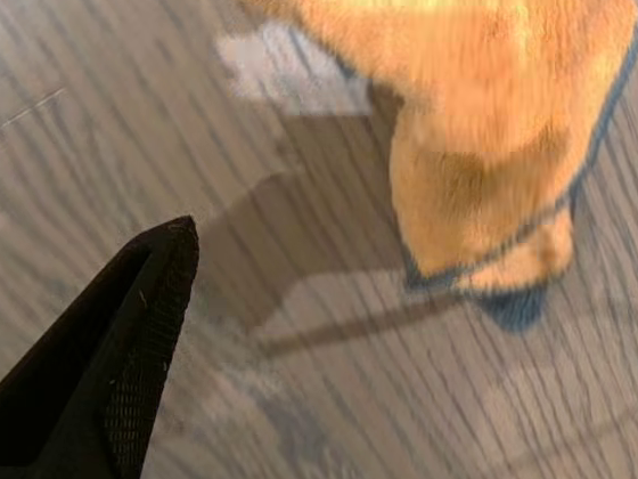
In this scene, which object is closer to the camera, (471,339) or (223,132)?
(223,132)

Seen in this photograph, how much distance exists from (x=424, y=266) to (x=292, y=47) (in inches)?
3.36

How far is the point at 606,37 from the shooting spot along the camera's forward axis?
0.230 meters

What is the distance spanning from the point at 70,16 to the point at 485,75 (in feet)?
0.436

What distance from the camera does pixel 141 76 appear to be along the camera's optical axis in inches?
9.87

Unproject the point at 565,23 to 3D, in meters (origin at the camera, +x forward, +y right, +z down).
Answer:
(0.217, 0.074, -0.066)

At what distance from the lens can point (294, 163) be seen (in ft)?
0.863

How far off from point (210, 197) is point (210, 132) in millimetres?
23

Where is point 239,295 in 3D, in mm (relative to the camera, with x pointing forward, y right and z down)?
(280, -29, 21)

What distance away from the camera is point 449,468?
1.029ft

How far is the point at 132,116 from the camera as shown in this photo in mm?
255

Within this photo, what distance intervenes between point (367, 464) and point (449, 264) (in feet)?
0.364

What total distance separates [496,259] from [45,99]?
0.519 ft

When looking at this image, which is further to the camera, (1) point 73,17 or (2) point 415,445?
(2) point 415,445

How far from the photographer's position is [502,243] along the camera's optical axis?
0.806ft

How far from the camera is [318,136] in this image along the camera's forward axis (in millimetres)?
260

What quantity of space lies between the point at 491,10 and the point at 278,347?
0.495 feet

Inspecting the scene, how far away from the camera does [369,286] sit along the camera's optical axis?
281 mm

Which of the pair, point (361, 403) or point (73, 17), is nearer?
point (73, 17)

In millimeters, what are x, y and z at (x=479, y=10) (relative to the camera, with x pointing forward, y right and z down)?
(196, 43, -62)

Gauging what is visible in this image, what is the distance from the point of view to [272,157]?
0.860 feet
